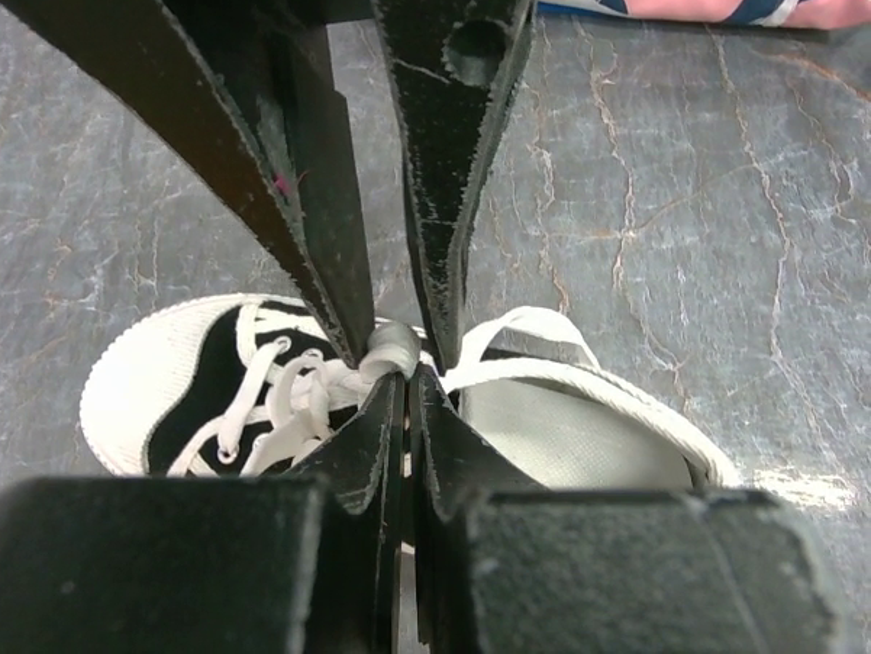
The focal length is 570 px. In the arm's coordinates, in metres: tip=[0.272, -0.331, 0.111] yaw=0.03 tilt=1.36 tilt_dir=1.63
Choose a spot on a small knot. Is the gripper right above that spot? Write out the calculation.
Small knot: pixel (393, 342)
Spot straight below the gripper: (409, 379)
Offset right in the picture: about -0.002 m
Offset up in the picture: about 0.004 m
Picture right, in the arm's axes = (cos(yaw), sin(yaw)) = (cos(0.03), sin(0.03)) = (1.000, 0.030)
Picture up, in the arm's axes = (-sin(yaw), cos(yaw)) = (-0.030, 1.000)
Move = offset right * picture right + offset up * picture up = -0.002 * (1.000, 0.030) + 0.004 * (-0.030, 1.000) = (-0.002, 0.004) m
New position = tip + move = (0.272, -0.331) + (-0.002, 0.004) = (0.270, -0.327) m
Distance to move = sqrt((-0.002)^2 + 0.004^2) = 0.004 m
Lined up (within 0.02 m)? 0.004 < 0.02, so yes
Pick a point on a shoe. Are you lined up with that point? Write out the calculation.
Shoe: pixel (231, 385)
Spot straight below the gripper: (409, 379)
Offset right in the picture: about -0.075 m
Offset up in the picture: about 0.021 m
Picture right, in the arm's axes = (cos(yaw), sin(yaw)) = (cos(0.03), sin(0.03)) = (1.000, 0.030)
Picture up, in the arm's axes = (-sin(yaw), cos(yaw)) = (-0.030, 1.000)
Move = offset right * picture right + offset up * picture up = -0.075 * (1.000, 0.030) + 0.021 * (-0.030, 1.000) = (-0.076, 0.019) m
New position = tip + move = (0.272, -0.331) + (-0.076, 0.019) = (0.196, -0.312) m
Distance to move = sqrt((-0.076)^2 + 0.019^2) = 0.078 m
Lined up (within 0.02 m)? 0.078 >= 0.02, so no
